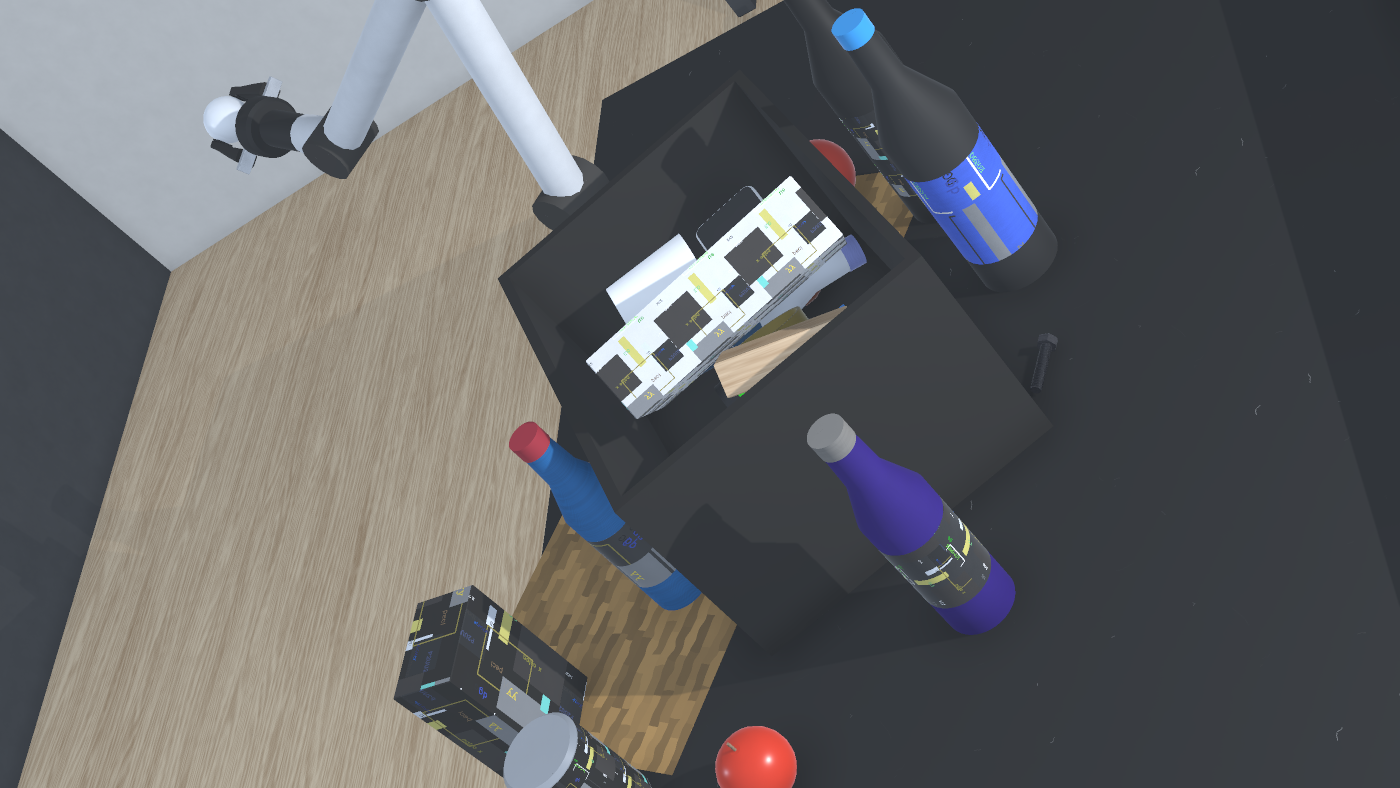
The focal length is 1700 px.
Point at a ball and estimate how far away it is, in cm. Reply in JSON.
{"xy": [222, 118], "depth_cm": 203.9}
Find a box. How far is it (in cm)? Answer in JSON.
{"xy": [717, 300], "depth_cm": 131.5}
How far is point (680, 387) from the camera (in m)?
1.413
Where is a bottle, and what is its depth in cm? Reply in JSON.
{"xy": [916, 531], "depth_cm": 121.8}
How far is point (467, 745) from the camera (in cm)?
145.1
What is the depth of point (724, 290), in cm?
131.4
